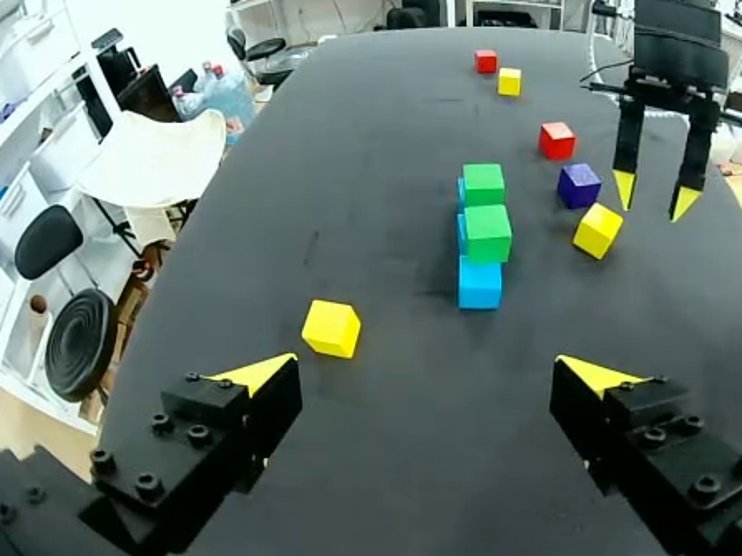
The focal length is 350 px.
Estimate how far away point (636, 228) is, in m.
0.30
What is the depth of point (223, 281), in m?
0.30
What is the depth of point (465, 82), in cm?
51.1
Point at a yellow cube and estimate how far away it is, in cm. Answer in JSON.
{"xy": [598, 229], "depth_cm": 26.6}
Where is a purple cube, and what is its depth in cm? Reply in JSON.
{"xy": [580, 185], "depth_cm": 30.1}
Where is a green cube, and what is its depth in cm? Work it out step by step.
Location: (487, 229)
Edge pixels: (487, 207), (490, 263)
Apparent span = √((490 − 487)² + (263 − 207)²) = 56 px
Real span ≈ 4.0 cm
Distance = focal length × real span ÷ apparent span = 350 × 4.0 ÷ 56 = 25.0 cm
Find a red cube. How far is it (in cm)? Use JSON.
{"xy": [558, 138], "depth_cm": 35.1}
